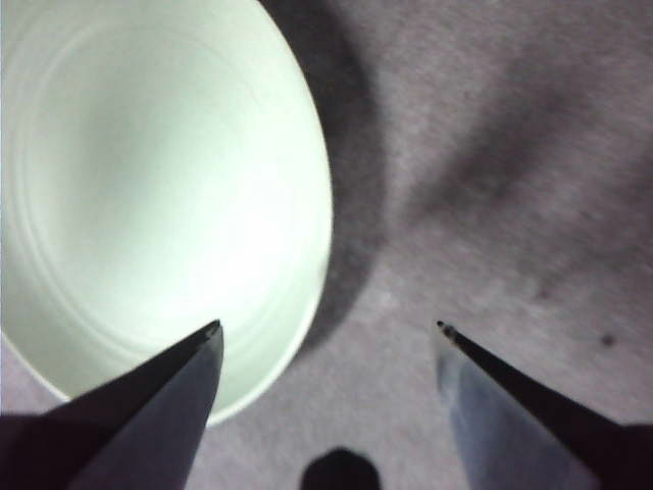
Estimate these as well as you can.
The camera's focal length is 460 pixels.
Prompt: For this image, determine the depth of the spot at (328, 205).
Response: about 16.1cm

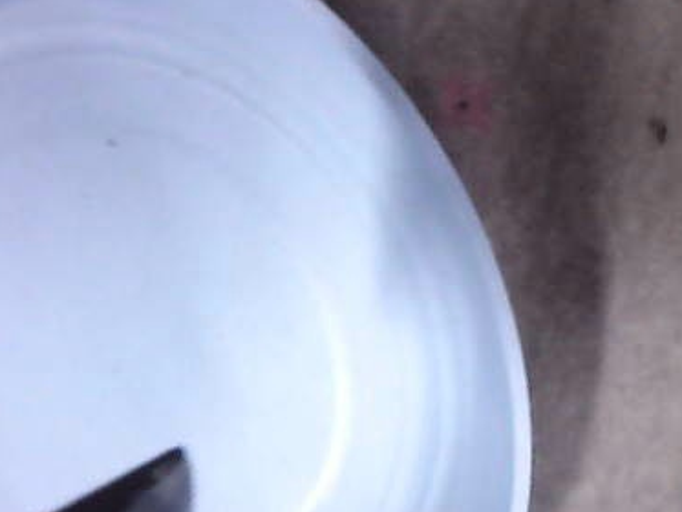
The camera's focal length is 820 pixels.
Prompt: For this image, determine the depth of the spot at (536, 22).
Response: about 15.9cm

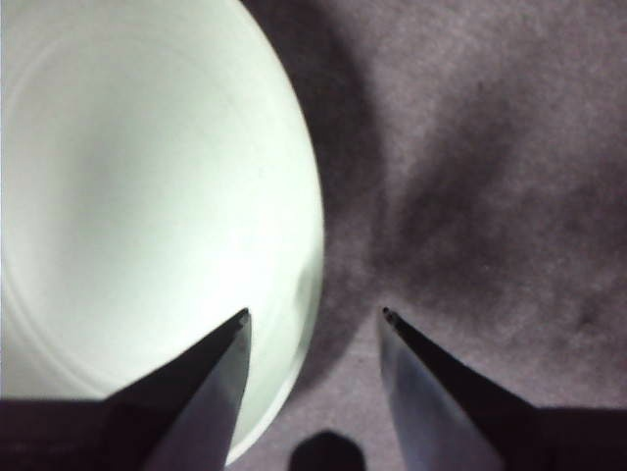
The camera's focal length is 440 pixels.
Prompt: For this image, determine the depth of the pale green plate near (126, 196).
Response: about 17.9cm

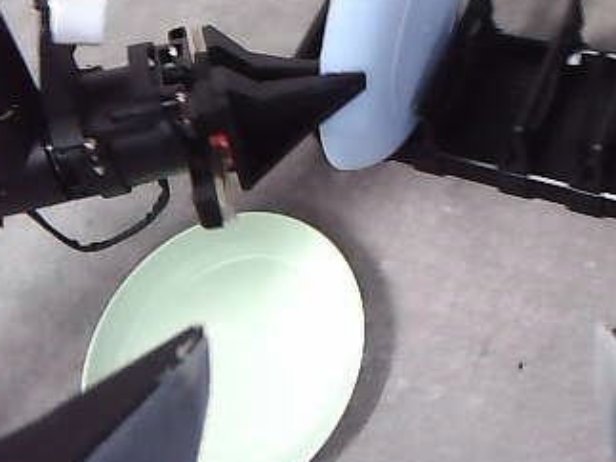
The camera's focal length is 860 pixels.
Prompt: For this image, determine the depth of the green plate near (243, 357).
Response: about 59.2cm

